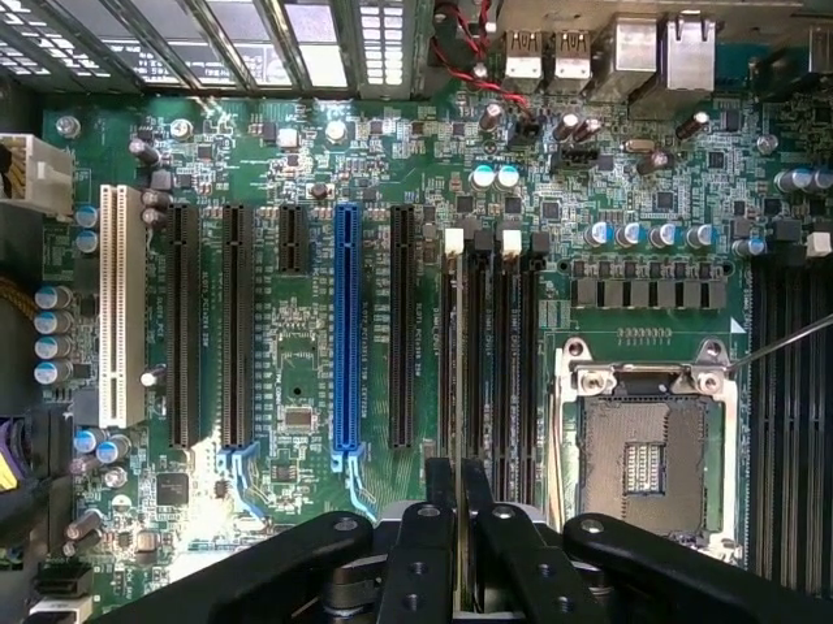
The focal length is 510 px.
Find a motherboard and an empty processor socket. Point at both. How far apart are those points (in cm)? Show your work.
Motherboard: pixel (314, 378), depth ≈ 19.7 cm
Empty processor socket: pixel (644, 456), depth ≈ 20.0 cm
Gap in the image plane ≈ 13.3 cm
Depth gap = 20.0 − 19.7 = 0.3 cm
Distance = √(gap in the image plane² + depth gap²) = √(13.3² + 0.3²) = 13.3 cm
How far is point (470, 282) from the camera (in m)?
0.20
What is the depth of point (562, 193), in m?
0.20
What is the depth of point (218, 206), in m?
0.20
